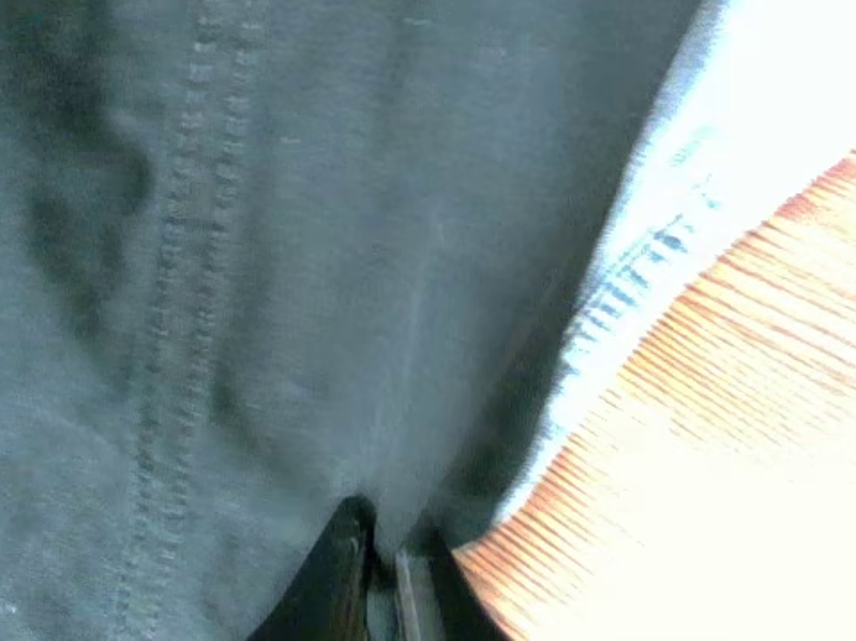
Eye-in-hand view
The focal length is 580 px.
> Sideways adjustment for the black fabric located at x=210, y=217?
Left by 4.4 cm.
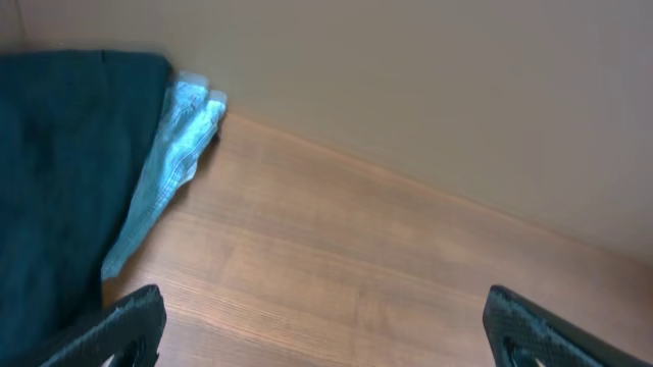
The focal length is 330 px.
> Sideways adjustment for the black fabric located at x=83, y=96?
Left by 28.7 cm.
